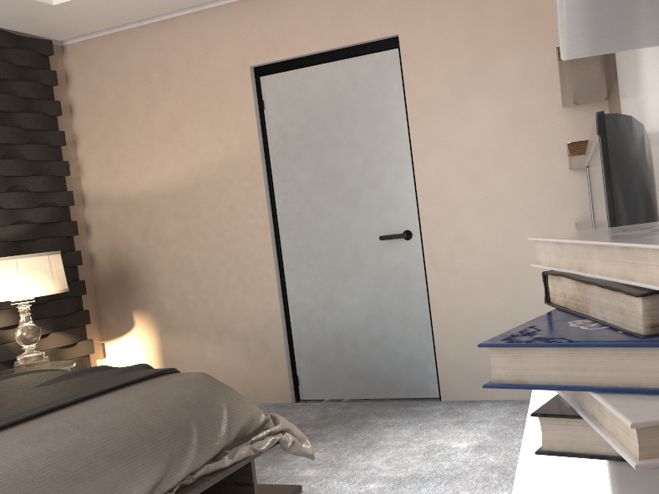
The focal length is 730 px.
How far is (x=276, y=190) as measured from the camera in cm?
464

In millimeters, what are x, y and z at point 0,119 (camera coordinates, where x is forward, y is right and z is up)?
(4754, -1978, 775)

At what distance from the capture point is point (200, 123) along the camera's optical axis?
480 centimetres

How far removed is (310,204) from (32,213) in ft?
5.78

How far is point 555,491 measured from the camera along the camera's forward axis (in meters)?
1.70

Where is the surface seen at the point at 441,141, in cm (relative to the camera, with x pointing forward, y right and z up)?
(403, 62, 59)

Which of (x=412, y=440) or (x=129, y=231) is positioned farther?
(x=129, y=231)

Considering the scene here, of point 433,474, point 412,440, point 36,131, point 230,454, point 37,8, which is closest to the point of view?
point 230,454

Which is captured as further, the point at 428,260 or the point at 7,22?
the point at 7,22

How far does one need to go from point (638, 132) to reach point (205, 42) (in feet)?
13.4

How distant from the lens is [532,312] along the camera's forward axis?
386 cm

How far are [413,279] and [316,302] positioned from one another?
67 centimetres

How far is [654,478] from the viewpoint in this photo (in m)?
0.36

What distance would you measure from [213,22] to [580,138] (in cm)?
240

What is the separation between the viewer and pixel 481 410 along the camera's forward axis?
3856 mm

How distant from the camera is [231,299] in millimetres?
4801

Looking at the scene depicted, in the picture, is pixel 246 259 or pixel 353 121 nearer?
pixel 353 121

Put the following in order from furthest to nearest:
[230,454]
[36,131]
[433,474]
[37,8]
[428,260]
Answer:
[36,131] → [37,8] → [428,260] → [433,474] → [230,454]

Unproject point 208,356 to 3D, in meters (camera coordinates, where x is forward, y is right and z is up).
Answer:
(4.93, -0.78, -0.71)

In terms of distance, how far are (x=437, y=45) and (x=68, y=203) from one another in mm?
2678

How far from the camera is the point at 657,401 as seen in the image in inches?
13.1

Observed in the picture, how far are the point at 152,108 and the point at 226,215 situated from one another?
2.91 feet

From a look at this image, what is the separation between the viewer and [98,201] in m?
5.25
